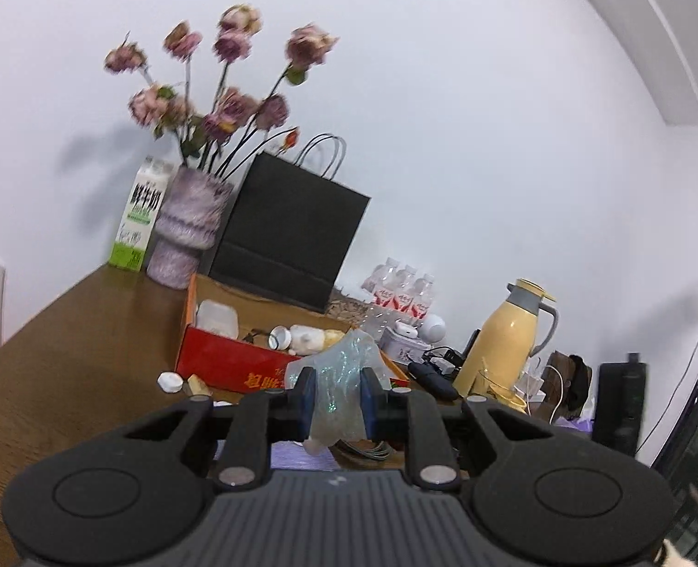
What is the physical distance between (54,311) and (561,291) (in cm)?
146.0

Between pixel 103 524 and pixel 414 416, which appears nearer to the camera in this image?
pixel 103 524

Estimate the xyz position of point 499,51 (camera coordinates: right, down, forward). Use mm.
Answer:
(477, -730, 826)

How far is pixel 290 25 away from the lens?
648mm

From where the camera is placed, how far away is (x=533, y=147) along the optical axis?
3.096 feet

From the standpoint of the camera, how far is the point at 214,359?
14.44 inches

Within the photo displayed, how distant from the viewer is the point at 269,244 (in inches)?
26.59

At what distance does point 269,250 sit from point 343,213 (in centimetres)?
16.8

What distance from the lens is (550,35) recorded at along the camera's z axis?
86.9cm

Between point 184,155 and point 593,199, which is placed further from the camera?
point 593,199

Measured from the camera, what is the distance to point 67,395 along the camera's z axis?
0.750 ft

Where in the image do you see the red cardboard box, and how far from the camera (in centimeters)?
(222,358), 36.9 centimeters

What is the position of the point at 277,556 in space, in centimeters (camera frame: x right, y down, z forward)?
(-1.0, 4.0, 3.8)

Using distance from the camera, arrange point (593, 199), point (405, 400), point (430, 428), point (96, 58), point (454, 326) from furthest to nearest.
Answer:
point (593, 199), point (454, 326), point (96, 58), point (405, 400), point (430, 428)

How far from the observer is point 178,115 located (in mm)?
539

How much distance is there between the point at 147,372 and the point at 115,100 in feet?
2.14

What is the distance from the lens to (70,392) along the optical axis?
0.23 meters

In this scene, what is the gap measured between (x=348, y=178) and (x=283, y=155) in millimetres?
165

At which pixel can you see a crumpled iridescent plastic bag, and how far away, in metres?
(344, 365), 0.152 metres
